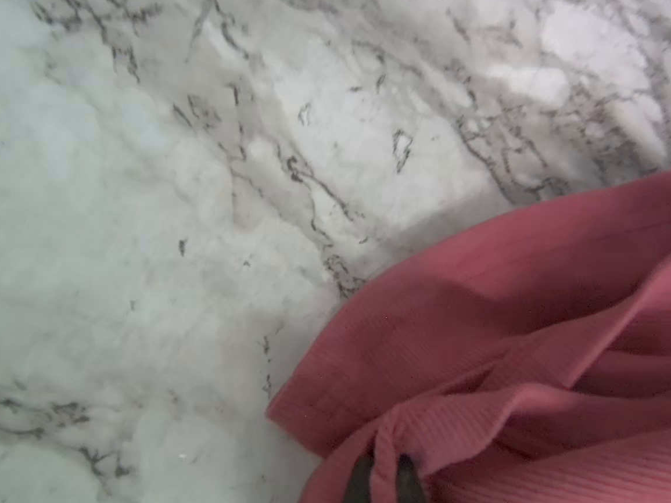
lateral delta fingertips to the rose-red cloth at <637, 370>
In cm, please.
About 7.7 centimetres to the right, I think.
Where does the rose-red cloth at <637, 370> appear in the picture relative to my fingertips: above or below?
In the picture, the rose-red cloth at <637, 370> is above the fingertips.
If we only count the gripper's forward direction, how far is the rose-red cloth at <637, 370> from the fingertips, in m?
0.027 metres or so.
